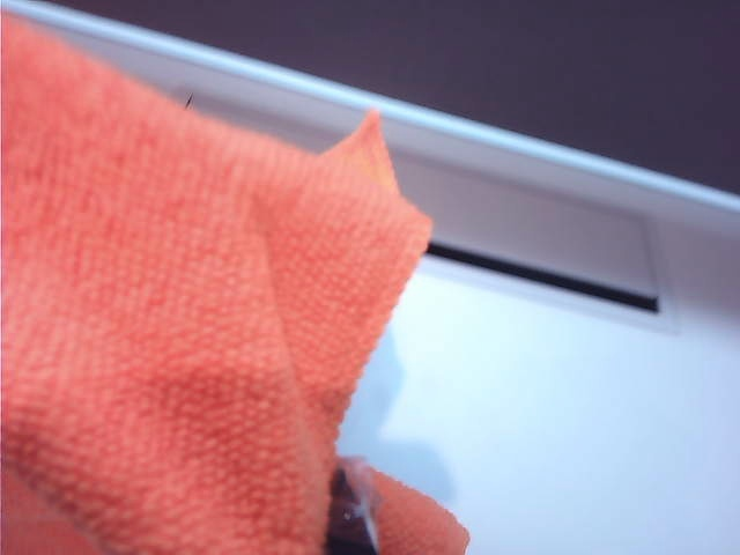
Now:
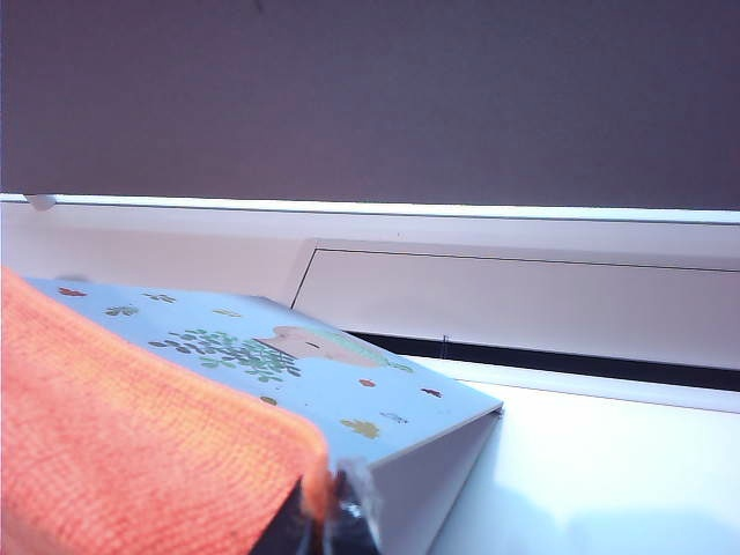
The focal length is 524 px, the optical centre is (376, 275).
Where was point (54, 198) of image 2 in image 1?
out of view
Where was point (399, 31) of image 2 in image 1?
out of view
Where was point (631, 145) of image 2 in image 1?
[524, 67]
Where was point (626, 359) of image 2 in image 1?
[481, 253]
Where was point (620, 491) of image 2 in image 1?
[465, 354]
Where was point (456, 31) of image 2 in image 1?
out of view
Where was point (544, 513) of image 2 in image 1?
[403, 366]
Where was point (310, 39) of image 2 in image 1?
out of view
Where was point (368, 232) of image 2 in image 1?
[254, 92]
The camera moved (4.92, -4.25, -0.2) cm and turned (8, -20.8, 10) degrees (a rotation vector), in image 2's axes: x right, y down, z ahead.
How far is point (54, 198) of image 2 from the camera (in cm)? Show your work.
Match in image 1: out of view, so can't triangulate
Depth by eye ≈ 54.2 cm
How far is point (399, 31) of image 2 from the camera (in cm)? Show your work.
Match in image 1: out of view, so can't triangulate
Depth by eye ≈ 31.5 cm
